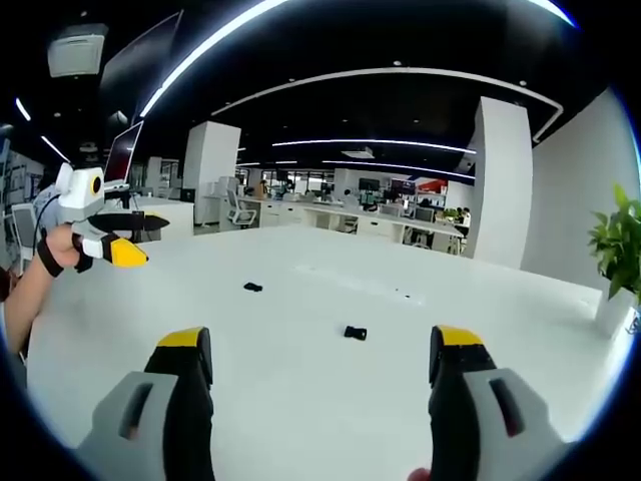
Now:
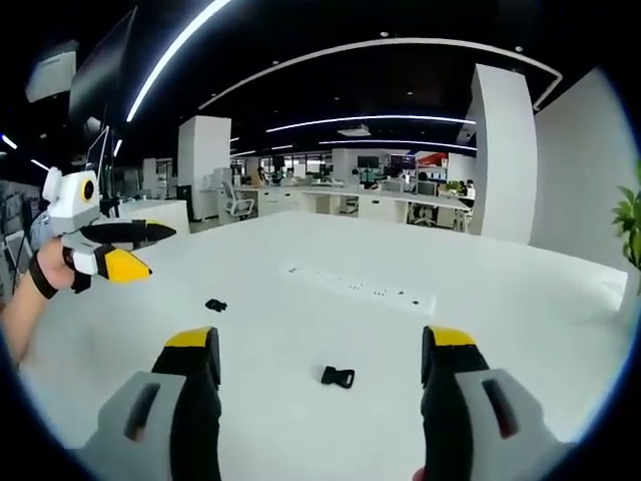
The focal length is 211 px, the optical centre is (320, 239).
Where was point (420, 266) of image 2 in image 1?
[412, 274]
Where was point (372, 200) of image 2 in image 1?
[370, 222]
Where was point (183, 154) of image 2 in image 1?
[191, 158]
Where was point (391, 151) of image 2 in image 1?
[392, 176]
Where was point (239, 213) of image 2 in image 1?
[241, 223]
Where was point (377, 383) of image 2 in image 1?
[384, 339]
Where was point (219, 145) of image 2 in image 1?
[227, 153]
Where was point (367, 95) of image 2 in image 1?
[374, 120]
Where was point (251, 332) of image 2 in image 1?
[288, 306]
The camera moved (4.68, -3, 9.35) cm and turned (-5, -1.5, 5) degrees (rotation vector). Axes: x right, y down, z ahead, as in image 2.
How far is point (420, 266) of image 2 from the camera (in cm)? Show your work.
Match in image 1: (412, 274)
Lens distortion: too large to triangulate
Depth ≈ 40.1 cm
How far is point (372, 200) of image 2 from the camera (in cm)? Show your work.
Match in image 1: (370, 222)
Lens distortion: small
Corrected for the turn = (370, 222) rotated by (5, 1.5, -5) degrees = (374, 198)
Parallax in x = 374 - 372 = 2 px, too small to triangulate
Depth ≈ 205.2 cm
